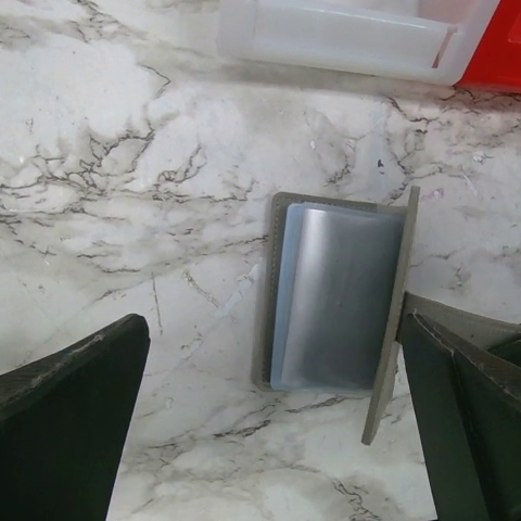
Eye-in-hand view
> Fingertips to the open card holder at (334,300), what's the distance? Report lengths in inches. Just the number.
3.3
